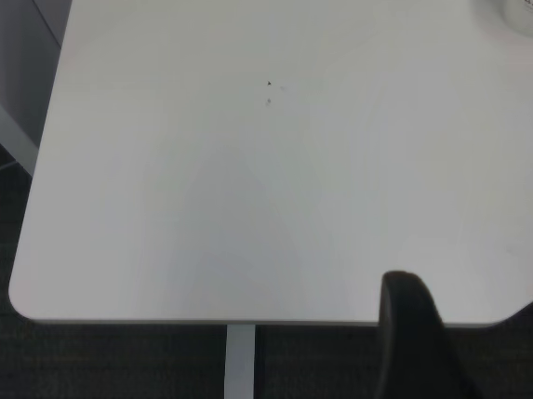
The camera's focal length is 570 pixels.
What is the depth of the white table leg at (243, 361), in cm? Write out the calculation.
Physical size ≈ 5.9 cm
Edge pixels: (225, 361), (253, 362)
Apparent size = √((253 − 225)² + (362 − 361)²) = 28 px
Depth = focal length × physical size ÷ apparent size = 570 × 5.9 ÷ 28 = 120.1 cm
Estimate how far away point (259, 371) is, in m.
1.214
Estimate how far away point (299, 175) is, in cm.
51.9
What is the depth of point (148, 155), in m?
0.534
